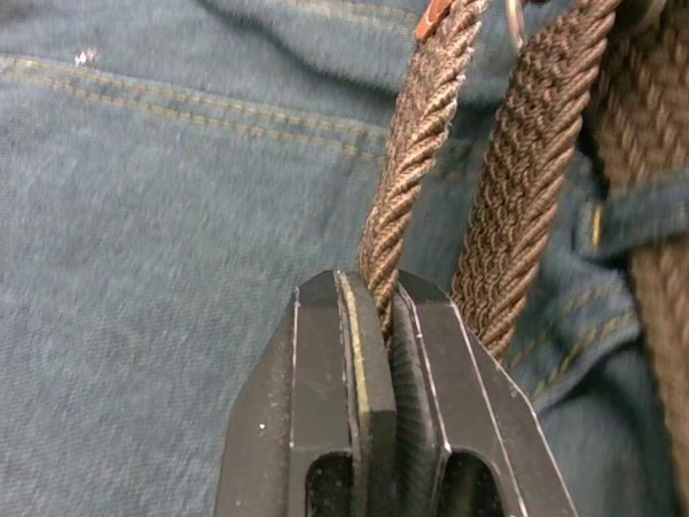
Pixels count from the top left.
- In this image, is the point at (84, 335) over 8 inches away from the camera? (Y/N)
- N.
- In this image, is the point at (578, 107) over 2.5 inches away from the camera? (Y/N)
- Y.
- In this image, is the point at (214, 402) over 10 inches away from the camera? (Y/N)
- N.
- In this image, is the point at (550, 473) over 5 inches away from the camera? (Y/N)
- N.
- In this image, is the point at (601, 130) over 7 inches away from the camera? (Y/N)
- N.
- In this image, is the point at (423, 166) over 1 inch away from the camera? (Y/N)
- Y.
